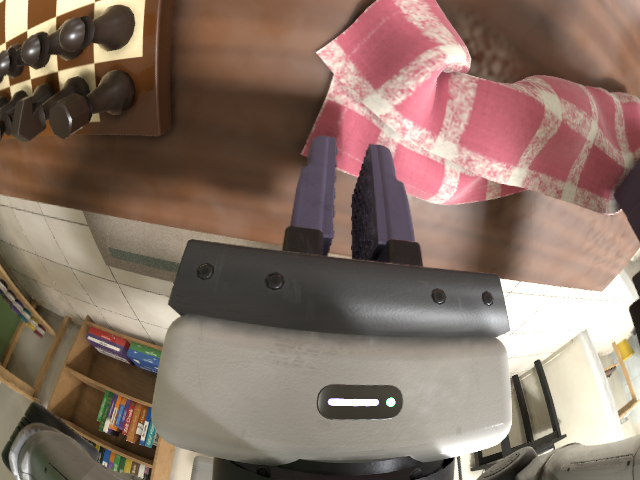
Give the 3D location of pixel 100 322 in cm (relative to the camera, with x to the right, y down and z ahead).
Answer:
(-148.6, 55.8, 135.2)

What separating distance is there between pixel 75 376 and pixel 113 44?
2.056m

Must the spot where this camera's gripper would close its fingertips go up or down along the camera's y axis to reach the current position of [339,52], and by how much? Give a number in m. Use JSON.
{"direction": "up", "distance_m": 0.062}

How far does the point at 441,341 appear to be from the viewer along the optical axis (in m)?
0.061

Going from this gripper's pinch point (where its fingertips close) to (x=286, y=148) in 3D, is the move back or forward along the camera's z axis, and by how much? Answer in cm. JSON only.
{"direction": "forward", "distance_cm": 3.1}

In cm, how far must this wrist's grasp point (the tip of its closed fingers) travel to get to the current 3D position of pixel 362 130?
3.4

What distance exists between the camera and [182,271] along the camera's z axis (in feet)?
0.204

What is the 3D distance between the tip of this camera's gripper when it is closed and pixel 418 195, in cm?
6.8

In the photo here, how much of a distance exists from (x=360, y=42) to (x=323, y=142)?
5.9cm

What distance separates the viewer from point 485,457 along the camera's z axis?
124.0cm

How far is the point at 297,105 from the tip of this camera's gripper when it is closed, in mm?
51

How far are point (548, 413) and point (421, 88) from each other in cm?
270.9

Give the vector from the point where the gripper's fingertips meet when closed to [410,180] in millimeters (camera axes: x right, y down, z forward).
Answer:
(42, -3, 27)

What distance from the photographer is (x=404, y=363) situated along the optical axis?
0.183 ft

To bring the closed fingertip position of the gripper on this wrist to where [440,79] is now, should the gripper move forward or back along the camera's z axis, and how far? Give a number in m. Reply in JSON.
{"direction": "back", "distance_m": 0.026}

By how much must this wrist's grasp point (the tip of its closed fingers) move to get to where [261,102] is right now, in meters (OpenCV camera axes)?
(-0.045, -0.045, 0.012)

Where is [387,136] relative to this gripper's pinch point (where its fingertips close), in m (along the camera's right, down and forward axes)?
(0.025, -0.023, 0.010)

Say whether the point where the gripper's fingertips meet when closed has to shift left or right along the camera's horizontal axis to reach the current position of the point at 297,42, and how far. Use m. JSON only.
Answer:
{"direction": "left", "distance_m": 0.024}

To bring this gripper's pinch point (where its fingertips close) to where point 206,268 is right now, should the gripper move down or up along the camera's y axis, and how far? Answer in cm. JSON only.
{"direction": "down", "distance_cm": 4.0}

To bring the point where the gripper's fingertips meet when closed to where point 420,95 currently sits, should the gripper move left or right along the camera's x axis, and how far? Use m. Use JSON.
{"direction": "right", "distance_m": 0.032}
